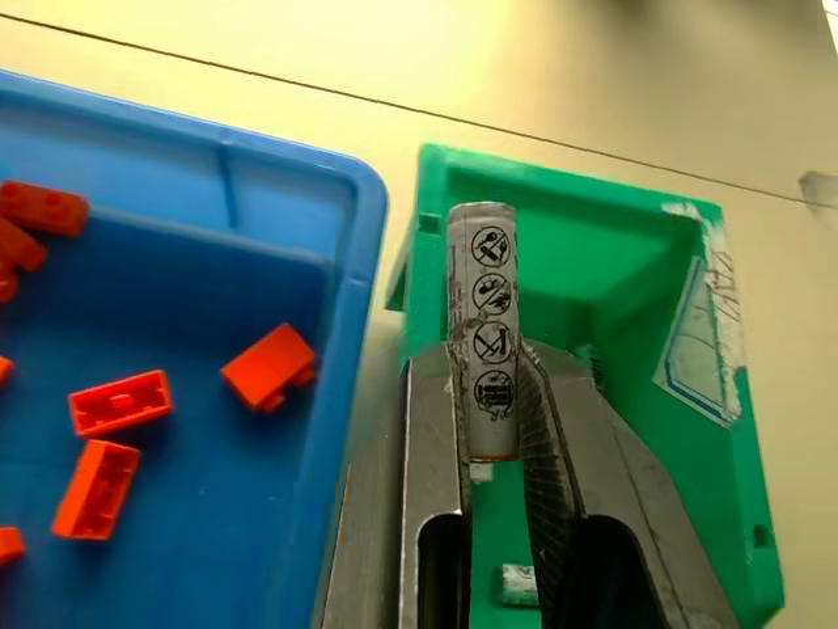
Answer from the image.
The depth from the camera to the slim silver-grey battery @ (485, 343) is 9.6 centimeters.
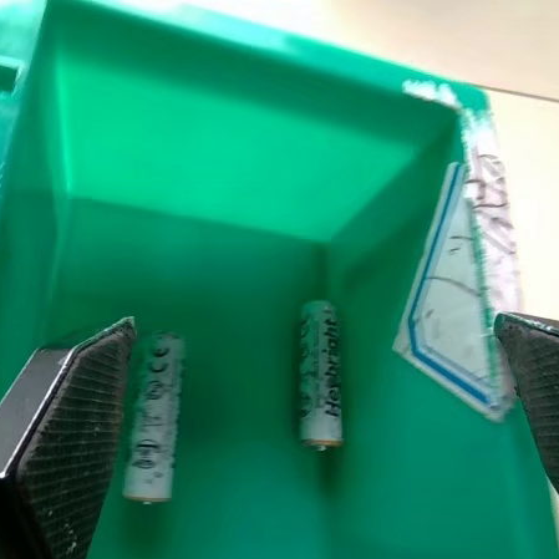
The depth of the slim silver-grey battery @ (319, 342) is 17.9 centimeters.
